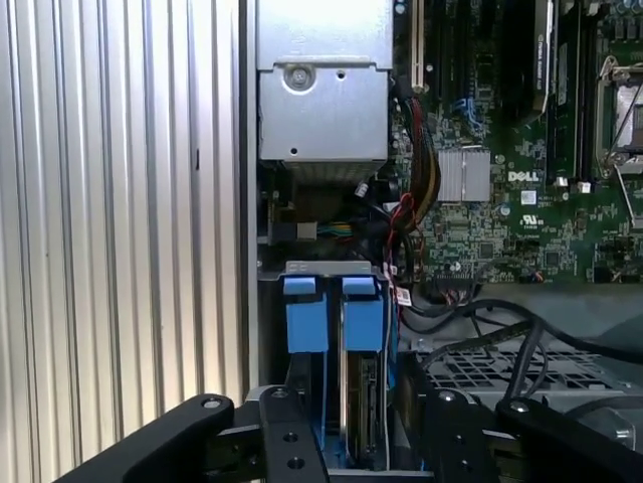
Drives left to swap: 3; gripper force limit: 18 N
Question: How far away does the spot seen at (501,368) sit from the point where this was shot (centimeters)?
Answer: ~30.9 centimetres

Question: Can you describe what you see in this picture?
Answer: Your black gripper is over an open computer with two bright blue carriers, a silver metal box, cables and a green circuit board, beside a ridged metallic surface.

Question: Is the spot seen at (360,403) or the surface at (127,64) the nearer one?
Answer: The spot seen at (360,403)

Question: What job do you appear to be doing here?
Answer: Working on the drives inside a computer

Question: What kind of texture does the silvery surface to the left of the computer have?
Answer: Long parallel ridges

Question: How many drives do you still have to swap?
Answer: 3 drives

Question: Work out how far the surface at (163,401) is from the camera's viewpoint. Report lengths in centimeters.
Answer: ~36.1 centimetres

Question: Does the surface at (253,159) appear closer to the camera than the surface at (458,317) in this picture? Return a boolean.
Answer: True

